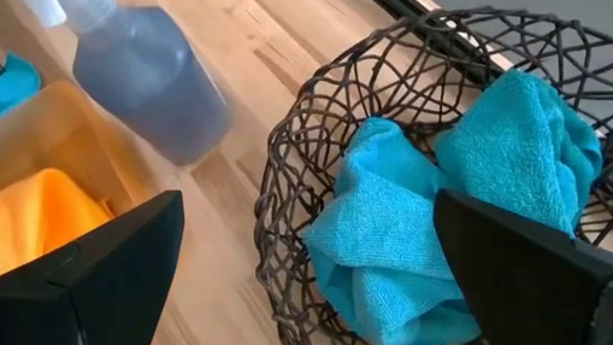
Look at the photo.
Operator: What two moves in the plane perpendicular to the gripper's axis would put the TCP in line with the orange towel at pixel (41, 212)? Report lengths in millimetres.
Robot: Left 228 millimetres, then down 132 millimetres
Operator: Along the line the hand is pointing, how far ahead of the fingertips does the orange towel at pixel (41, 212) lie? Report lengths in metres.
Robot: 0.21 metres
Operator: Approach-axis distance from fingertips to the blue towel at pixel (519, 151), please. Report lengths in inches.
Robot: 6 inches
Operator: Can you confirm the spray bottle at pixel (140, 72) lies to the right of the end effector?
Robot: No
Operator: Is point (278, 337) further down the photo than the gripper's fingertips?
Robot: Yes
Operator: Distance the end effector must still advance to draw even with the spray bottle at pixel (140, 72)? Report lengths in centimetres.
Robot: 19 centimetres
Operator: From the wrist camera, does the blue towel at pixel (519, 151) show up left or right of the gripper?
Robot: Right
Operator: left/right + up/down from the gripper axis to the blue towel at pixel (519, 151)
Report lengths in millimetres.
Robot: Right 152 millimetres, then down 43 millimetres
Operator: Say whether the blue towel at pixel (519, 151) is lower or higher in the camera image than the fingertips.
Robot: Higher
